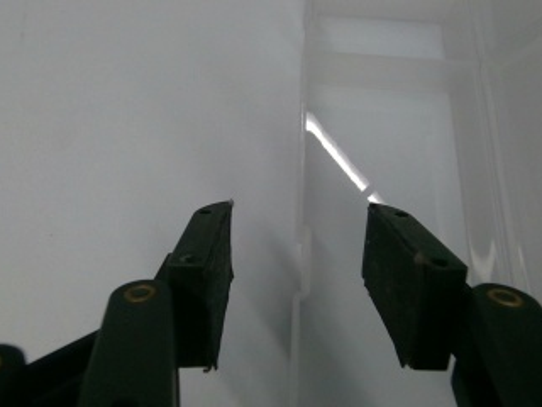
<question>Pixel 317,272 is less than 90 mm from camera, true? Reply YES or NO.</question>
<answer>NO</answer>
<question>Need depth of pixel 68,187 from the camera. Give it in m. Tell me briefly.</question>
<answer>In camera coordinates, pixel 68,187 has a depth of 0.149 m.</answer>
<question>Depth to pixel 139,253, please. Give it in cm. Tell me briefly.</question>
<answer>Looking through the camera, pixel 139,253 is about 14.1 cm away.</answer>
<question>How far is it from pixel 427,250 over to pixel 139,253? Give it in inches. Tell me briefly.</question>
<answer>The 3D distance between pixel 427,250 and pixel 139,253 comes to 4.2 in.</answer>
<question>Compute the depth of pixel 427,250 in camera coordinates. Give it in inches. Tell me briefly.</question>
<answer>Pixel 427,250 sits 3.0 in from the camera.</answer>
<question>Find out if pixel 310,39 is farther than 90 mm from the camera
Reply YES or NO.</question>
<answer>YES</answer>
